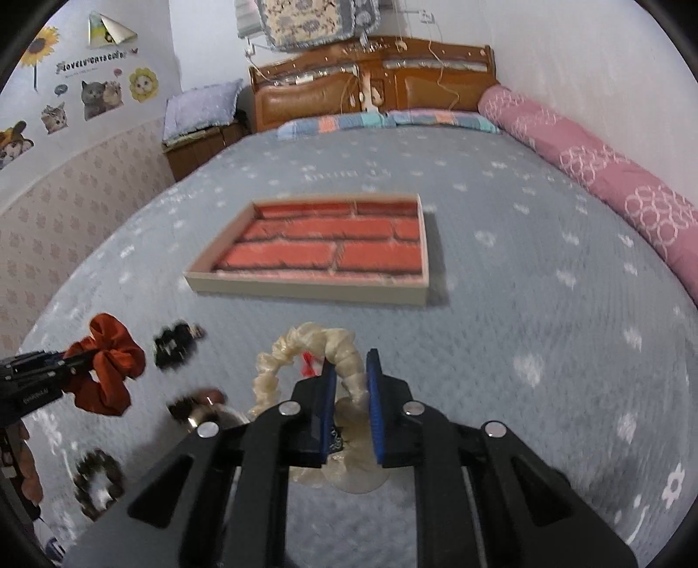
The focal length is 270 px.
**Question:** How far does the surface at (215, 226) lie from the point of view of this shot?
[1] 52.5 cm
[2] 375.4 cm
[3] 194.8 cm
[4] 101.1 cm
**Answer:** [1]

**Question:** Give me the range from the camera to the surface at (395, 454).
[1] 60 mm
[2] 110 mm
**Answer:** [1]

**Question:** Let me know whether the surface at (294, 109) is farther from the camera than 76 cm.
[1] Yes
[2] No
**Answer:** [1]

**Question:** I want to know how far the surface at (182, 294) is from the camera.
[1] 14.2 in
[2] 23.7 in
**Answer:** [1]

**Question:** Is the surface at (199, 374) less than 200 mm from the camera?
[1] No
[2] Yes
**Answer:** [1]

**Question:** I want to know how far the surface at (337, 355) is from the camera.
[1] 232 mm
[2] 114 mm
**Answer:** [2]

